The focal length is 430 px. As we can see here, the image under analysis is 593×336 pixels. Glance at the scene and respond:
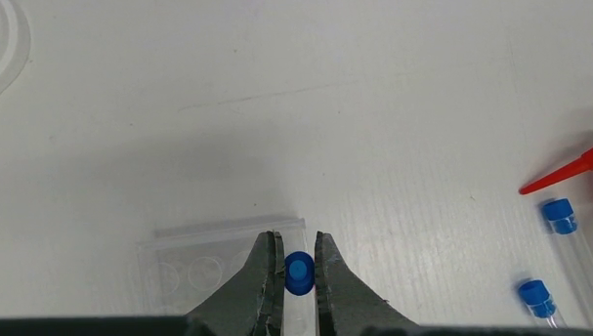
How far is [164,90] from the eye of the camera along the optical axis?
229mm

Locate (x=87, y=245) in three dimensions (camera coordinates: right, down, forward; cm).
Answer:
(-10.7, 4.0, 21.7)

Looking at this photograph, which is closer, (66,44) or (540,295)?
(540,295)

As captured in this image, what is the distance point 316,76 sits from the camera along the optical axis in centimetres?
23.2

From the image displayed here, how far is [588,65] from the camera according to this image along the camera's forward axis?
23.7cm

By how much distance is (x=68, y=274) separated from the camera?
0.215 meters

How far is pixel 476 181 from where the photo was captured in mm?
226

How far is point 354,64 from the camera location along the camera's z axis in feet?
0.767

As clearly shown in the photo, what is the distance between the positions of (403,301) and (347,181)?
70mm

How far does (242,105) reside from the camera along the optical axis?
229 millimetres

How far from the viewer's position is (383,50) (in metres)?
0.236

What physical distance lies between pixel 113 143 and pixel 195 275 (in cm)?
8.2

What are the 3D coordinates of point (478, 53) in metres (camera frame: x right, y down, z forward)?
(0.102, -0.064, 0.237)

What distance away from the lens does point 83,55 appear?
23.1 centimetres

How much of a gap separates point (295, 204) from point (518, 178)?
0.122 meters

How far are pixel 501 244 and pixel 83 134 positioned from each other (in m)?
0.229

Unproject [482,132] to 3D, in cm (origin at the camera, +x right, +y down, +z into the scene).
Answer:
(10.2, -1.9, 23.0)

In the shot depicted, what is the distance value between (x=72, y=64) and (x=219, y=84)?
7.8 centimetres

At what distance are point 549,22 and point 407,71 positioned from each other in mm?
89
